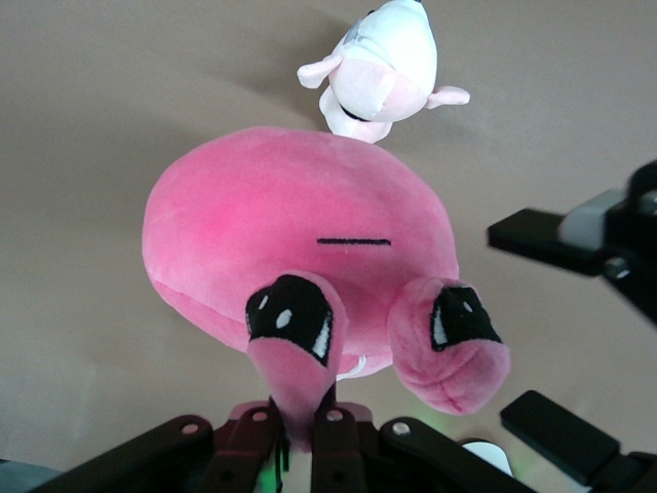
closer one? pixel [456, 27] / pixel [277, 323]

I'd say pixel [277, 323].

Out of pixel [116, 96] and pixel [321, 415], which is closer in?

Looks like pixel [321, 415].

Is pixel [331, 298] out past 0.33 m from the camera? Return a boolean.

false

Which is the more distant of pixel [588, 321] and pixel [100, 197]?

My answer is pixel [588, 321].

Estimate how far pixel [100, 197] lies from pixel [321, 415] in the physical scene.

Around 0.512 m.

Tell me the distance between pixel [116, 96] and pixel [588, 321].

0.776 m or so.

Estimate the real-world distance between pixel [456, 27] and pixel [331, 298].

Roughly 0.482 m.

